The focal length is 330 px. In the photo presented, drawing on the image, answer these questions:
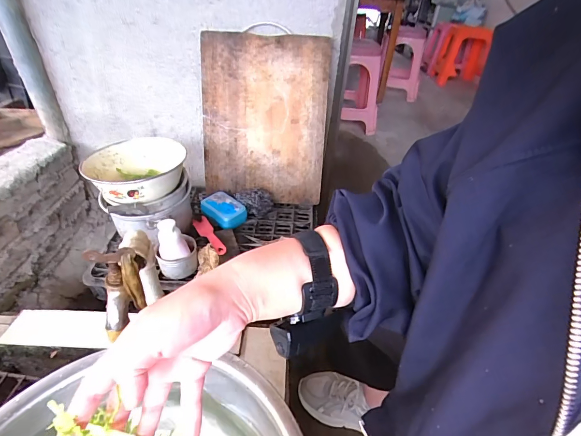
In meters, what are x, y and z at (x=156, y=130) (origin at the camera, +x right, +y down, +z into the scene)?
(-0.385, -0.251, 0.958)

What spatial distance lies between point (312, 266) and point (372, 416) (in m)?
0.27

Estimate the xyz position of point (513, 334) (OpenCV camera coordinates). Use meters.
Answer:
(0.124, 0.065, 0.185)

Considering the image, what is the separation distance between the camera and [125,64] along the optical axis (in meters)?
0.82

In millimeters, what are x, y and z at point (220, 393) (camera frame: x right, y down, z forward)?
(-95, 237, 450)

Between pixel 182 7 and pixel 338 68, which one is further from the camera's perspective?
pixel 338 68

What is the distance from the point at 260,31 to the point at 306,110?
0.20 metres

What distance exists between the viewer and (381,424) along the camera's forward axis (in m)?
0.41

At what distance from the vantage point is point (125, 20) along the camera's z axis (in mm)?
749

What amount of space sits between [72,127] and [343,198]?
0.93 m

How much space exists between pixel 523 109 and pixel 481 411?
0.18 metres

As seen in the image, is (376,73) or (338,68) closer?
(338,68)

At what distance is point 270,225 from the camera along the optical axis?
2.763 ft

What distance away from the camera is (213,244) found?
2.342 feet

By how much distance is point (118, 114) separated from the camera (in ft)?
3.02

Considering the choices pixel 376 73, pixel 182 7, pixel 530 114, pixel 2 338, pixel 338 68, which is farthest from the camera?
pixel 376 73

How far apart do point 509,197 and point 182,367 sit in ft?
0.88

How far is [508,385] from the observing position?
0.19 m

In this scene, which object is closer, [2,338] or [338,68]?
[2,338]

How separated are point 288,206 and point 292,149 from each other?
153 millimetres

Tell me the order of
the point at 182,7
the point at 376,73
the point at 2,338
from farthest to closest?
the point at 376,73, the point at 182,7, the point at 2,338

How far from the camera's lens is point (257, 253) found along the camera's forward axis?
0.28 meters

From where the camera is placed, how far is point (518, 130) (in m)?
0.18
